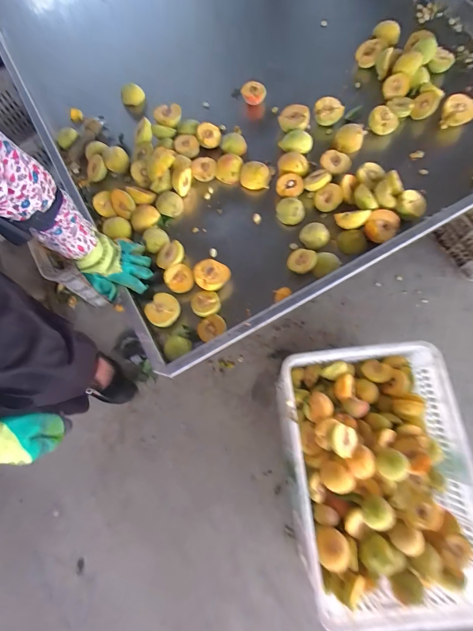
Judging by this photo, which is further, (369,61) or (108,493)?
(108,493)

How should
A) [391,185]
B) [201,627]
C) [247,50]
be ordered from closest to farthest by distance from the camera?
[391,185] → [201,627] → [247,50]

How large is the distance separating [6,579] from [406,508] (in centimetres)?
107.9

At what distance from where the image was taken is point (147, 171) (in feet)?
2.278

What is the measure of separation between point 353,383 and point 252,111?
28.49 inches

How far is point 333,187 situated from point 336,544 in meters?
0.729

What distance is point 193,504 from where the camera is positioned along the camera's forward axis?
2.908 ft

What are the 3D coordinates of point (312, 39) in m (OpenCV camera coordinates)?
(0.222, -0.812, 0.951)

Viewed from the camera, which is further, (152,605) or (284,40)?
(284,40)

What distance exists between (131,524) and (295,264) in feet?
2.723

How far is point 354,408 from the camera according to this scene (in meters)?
0.730

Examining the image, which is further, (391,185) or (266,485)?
(266,485)

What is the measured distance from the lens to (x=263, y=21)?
1.070m

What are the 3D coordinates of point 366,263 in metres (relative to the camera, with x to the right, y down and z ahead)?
(0.242, -0.096, 0.599)

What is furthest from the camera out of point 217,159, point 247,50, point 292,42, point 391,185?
point 247,50

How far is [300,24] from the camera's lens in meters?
0.967

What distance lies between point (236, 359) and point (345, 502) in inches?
19.15

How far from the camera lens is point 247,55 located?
1.100m

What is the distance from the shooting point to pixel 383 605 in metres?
0.623

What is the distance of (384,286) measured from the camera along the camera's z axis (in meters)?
1.075

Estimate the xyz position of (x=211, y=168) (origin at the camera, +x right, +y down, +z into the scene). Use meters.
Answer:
(-0.058, -0.338, 0.735)

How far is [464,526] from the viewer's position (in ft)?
2.213

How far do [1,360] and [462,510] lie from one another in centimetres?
90.1
